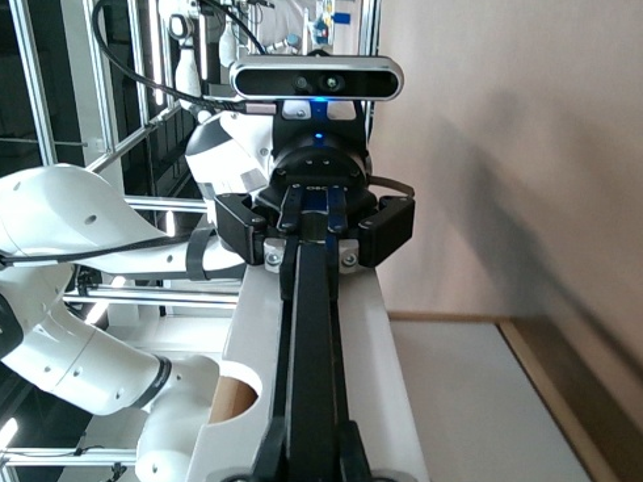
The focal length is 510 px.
Input: Estimate the camera's range to the point at (x=621, y=26). In centimetres, please.
Output: Its depth is about 26.0 cm.
Input: Can you tell how far the point at (x=456, y=440) is from the camera? In centimetres, please.
Output: The camera is 25.3 cm from the point at (x=456, y=440).
Input: Let me know the depth of the point at (x=340, y=361). In centimetres, please.
Output: It's roughly 20.1 cm from the lens.
Input: From the camera's point of view, which is nearer: the point at (x=522, y=432) or the point at (x=323, y=336)?
Output: It looks like the point at (x=323, y=336) is nearer.
